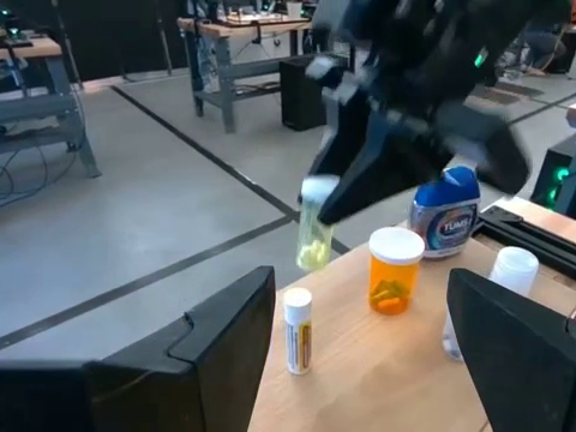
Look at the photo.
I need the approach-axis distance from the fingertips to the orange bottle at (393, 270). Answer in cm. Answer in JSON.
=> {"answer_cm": 18.9}
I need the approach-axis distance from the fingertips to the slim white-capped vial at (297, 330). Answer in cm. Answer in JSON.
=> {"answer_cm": 12.4}
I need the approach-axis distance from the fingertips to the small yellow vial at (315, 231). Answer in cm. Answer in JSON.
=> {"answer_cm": 14.0}
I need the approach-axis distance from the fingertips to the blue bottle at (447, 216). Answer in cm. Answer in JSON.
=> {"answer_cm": 25.9}
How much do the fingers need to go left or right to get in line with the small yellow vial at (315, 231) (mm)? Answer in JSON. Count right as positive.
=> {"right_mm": -23}
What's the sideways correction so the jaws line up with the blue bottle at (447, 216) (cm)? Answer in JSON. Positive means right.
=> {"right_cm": 9.9}
